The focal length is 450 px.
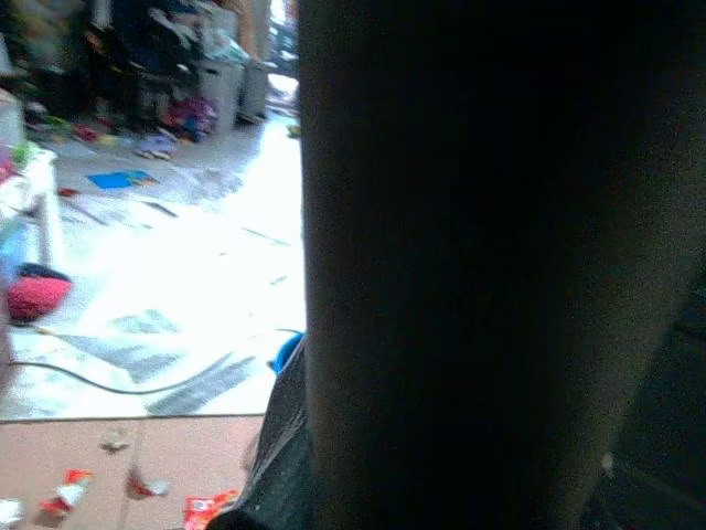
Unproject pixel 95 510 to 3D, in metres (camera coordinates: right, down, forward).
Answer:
(-0.466, 0.450, 0.812)

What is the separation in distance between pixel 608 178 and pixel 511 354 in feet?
0.079

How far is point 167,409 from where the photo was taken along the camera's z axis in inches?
40.92

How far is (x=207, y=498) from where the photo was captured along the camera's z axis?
87.3 centimetres

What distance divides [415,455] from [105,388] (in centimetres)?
118.7

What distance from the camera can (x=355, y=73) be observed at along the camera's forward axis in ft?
0.172

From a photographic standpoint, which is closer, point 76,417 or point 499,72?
point 499,72

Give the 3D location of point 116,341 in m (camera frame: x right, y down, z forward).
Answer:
(-0.635, 0.216, 1.199)

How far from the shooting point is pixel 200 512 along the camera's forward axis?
843 mm

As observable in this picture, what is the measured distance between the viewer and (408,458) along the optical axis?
2.51 inches

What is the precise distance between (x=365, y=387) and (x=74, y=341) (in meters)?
1.336

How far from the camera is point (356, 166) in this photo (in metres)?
0.055

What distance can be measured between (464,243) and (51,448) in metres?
1.107

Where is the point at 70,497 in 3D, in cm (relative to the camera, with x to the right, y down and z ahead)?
(-51.1, 42.5, 81.1)

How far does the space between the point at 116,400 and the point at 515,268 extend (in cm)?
117.5

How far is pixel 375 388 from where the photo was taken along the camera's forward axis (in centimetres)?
6.3

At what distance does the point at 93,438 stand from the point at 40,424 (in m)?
0.118

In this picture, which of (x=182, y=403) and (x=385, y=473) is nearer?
(x=385, y=473)

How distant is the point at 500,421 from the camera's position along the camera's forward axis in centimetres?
6.1

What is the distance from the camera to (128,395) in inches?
41.30
